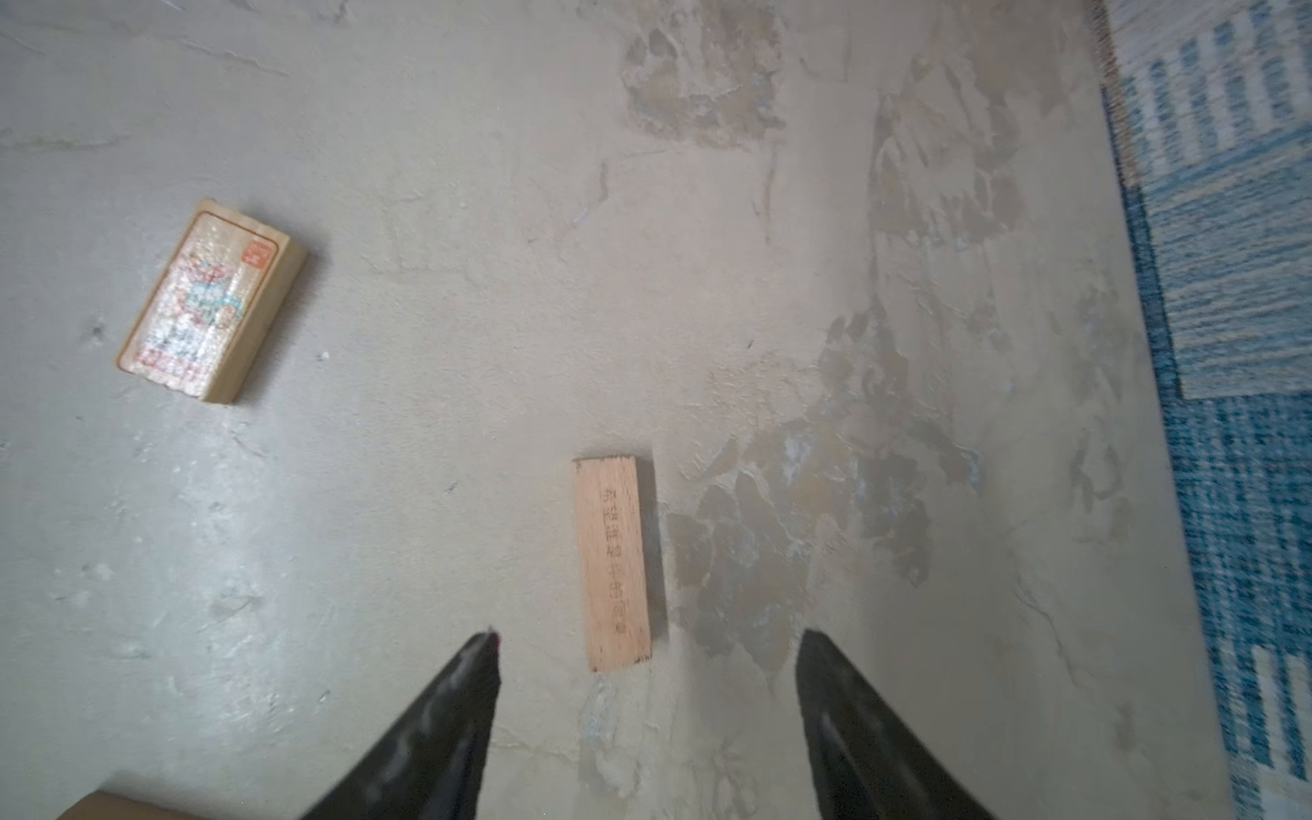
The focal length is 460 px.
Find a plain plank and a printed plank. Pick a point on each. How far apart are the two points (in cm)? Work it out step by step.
Plain plank: at (614, 561), depth ≈ 17.9 cm
Printed plank: at (212, 301), depth ≈ 15.6 cm
Gap across the image ≈ 16.1 cm
Depth gap = 17.9 - 15.6 = 2.3 cm
Total distance = √(gap across the image² + depth gap²) = √(16.1² + 2.3²) = 16.3 cm
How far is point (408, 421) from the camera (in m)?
0.179
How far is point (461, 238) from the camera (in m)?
0.189
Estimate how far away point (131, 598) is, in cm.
15.6
